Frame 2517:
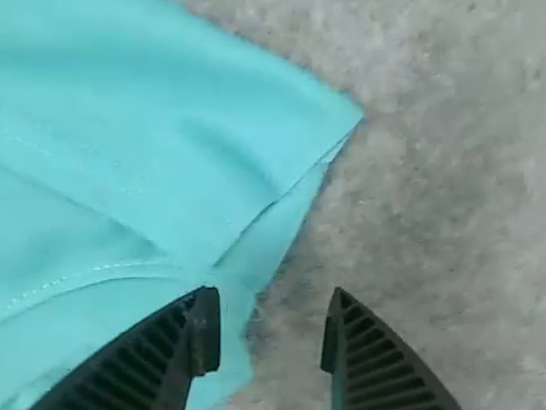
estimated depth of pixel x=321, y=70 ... 18.5 cm
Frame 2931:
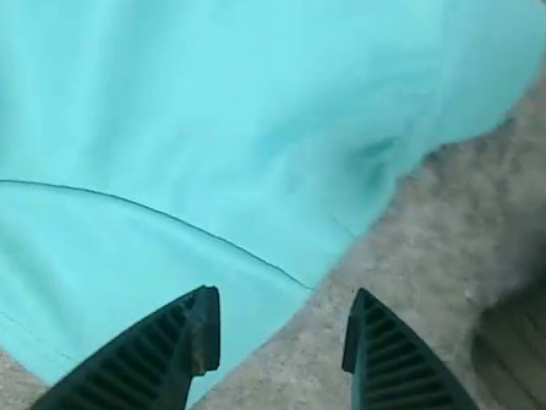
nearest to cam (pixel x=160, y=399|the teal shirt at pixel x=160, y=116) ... Pixel x=160, y=399
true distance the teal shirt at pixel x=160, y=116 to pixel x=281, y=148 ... 4.3 cm
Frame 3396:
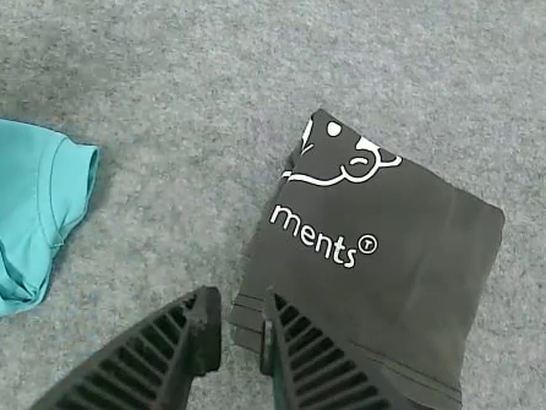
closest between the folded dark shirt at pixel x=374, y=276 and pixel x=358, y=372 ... Pixel x=358, y=372
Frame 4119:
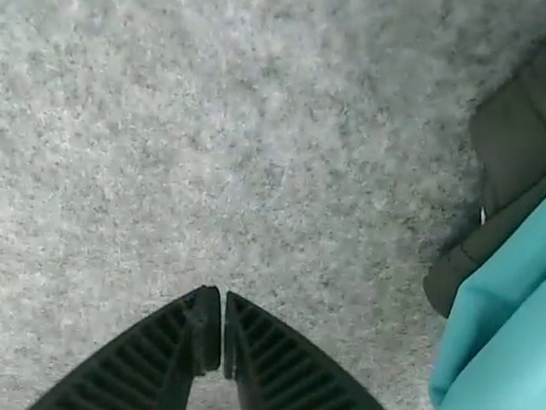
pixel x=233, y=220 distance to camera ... 19.1 cm
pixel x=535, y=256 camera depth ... 15.4 cm
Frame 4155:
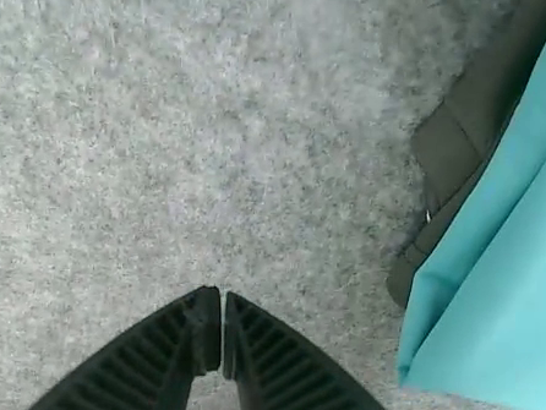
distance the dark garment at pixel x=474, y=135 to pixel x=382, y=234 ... 5.6 cm
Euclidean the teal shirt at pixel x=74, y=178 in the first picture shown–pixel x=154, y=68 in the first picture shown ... 3.8 cm
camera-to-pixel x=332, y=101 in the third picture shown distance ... 41.5 cm
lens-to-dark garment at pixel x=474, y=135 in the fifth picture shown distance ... 18.8 cm
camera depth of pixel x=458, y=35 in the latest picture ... 19.6 cm
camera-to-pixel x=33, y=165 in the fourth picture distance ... 18.4 cm
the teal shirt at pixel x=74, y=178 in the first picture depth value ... 15.0 cm
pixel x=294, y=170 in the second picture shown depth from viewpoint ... 19.8 cm
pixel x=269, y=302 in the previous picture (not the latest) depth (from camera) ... 20.9 cm
